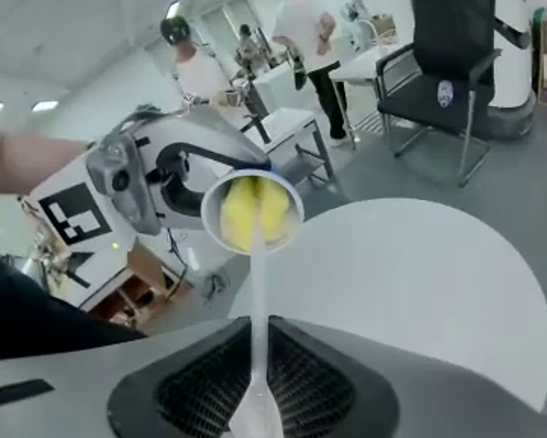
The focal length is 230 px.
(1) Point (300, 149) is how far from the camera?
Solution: 170.4 cm.
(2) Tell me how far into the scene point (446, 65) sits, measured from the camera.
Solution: 93.2 cm.
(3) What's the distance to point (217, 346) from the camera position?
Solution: 8.5 cm.
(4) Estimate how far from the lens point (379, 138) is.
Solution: 162.4 cm.
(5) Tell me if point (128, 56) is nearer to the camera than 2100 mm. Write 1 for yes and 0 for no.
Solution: 0
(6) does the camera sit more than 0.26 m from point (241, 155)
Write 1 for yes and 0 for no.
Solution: 0
